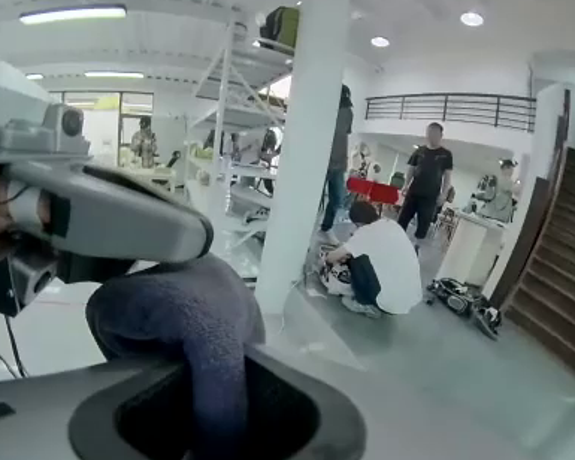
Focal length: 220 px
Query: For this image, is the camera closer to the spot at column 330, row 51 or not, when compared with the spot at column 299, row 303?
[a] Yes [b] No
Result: [a]
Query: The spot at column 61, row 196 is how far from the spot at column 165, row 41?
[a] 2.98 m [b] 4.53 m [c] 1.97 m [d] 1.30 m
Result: [b]
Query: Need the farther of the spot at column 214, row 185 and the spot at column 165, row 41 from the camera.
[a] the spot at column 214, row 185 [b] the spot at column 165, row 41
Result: [b]
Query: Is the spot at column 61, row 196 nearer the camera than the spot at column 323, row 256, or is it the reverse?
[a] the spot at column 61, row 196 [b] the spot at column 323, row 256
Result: [a]
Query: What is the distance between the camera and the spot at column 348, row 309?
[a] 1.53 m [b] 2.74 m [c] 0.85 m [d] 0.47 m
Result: [a]
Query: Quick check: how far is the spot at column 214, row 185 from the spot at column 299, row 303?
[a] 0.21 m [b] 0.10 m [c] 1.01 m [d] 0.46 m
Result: [c]
